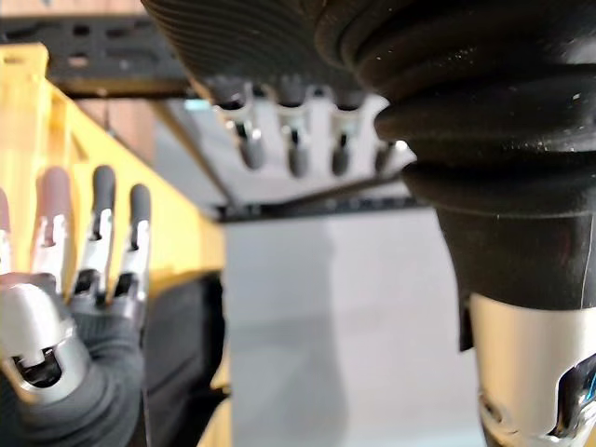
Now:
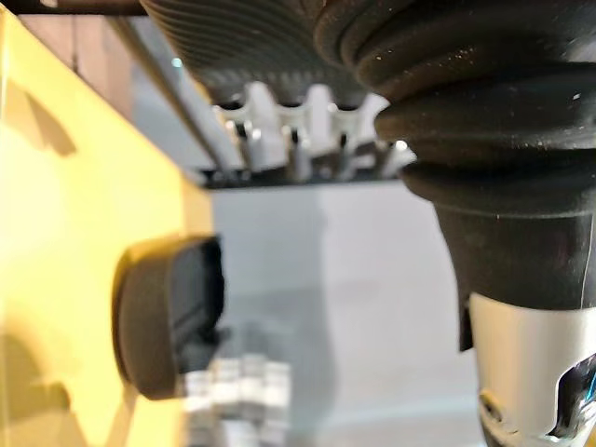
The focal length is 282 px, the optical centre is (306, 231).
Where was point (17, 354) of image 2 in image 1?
hidden
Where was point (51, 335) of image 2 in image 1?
hidden
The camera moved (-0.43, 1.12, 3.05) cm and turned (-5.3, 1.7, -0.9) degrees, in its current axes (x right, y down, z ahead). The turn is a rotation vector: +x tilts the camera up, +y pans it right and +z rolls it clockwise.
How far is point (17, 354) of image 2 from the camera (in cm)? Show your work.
In image 1: hidden, so can't triangulate
Depth ~ 12.8 cm
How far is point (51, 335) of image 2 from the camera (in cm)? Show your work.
In image 1: hidden, so can't triangulate
Depth ~ 15.1 cm
